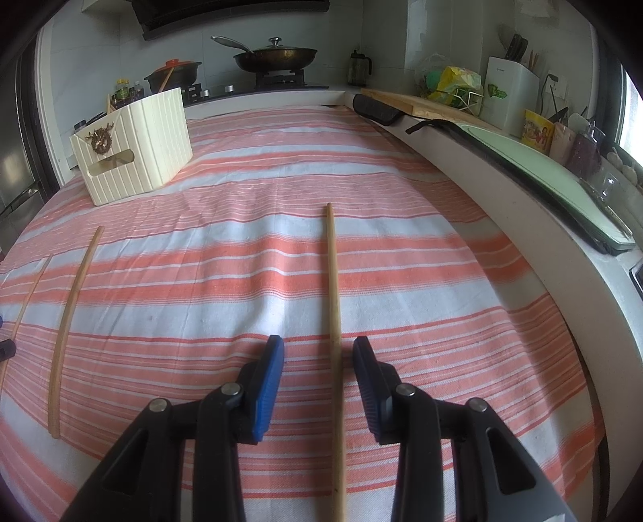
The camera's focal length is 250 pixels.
The depth of the spot at x=162, y=383 is 4.1 inches.
The distance between the lens and the spot at x=129, y=249 is 7.0 inches.
Out of the spot at x=200, y=146 and the spot at x=474, y=100, closest to the camera is the spot at x=200, y=146.
The spot at x=363, y=281 and the spot at x=474, y=100 are 30.0 inches apart.
Comparing the spot at x=363, y=281 and the spot at x=138, y=376, the smaller distance from the camera belongs to the spot at x=138, y=376.
A string stretched from the spot at x=458, y=270 to the spot at x=162, y=383 would measure 7.9 inches.
The real-world distance between the spot at x=138, y=376 and the spot at x=200, y=146 is approximately 15.4 inches.
The spot at x=458, y=270 is at a depth of 6.2 inches.
